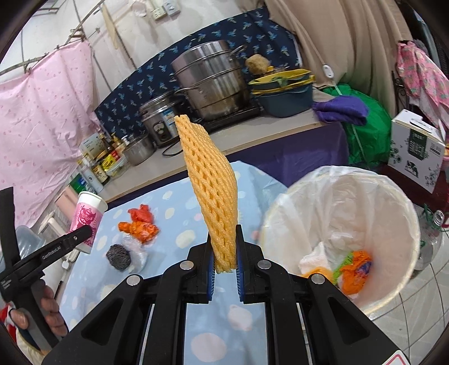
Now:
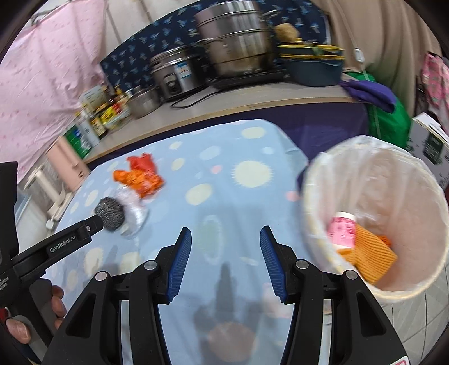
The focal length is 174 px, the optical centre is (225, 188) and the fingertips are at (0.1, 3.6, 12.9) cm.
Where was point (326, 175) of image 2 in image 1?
[285, 212]
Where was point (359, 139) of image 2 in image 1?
[318, 171]
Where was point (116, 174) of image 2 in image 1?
[121, 225]
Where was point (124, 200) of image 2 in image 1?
[129, 246]
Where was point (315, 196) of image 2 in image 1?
[273, 234]
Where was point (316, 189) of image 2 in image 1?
[274, 227]
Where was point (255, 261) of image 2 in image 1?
[223, 289]
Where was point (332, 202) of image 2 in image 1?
[303, 231]
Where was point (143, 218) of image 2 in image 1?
[145, 260]
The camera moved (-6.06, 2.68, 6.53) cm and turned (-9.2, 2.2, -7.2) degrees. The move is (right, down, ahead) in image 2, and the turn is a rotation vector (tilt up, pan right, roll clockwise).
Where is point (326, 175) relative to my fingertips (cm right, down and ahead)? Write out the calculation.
Match in image 1: (285, 212)
Lens distortion: too large to triangulate
Estimated depth: about 22.6 cm
Right of the camera: about 14.9 cm
Down from the camera: about -2.0 cm
Offset = (right, down, depth) - fingertips = (14.9, -2.0, 22.6) - (0.1, 3.6, 12.9) = (14.8, -5.6, 9.7) cm
If I closed now, would that point be between the fingertips? no
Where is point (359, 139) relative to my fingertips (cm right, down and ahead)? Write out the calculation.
Match in image 1: (318, 171)
Lens distortion: too large to triangulate
Estimated depth: about 21.6 cm
Right of the camera: about 22.0 cm
Down from the camera: about -8.1 cm
Offset = (right, down, depth) - fingertips = (22.0, -8.1, 21.6) - (0.1, 3.6, 12.9) = (21.9, -11.7, 8.7) cm
If I closed now, would that point be between the fingertips? no
